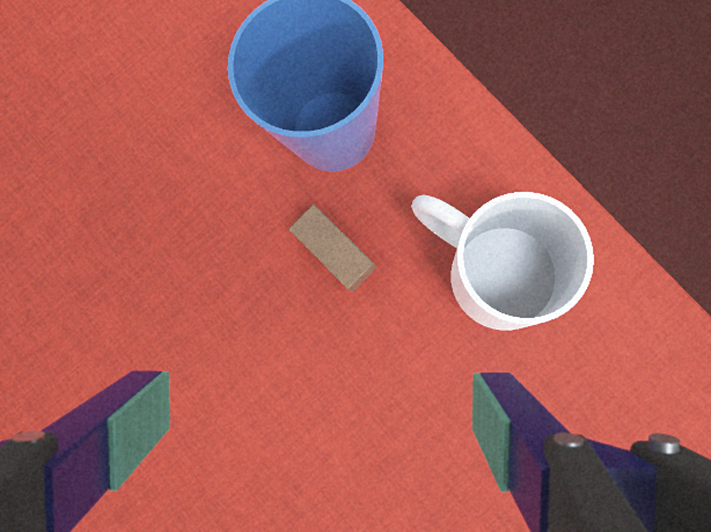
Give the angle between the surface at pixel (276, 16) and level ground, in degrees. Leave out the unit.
83
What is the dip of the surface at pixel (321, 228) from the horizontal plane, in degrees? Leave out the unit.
0
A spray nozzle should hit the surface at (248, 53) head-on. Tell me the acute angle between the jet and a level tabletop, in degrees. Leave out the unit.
7
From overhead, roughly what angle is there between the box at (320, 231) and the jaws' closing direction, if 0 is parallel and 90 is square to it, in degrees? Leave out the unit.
45
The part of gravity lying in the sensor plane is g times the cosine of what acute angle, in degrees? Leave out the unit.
80
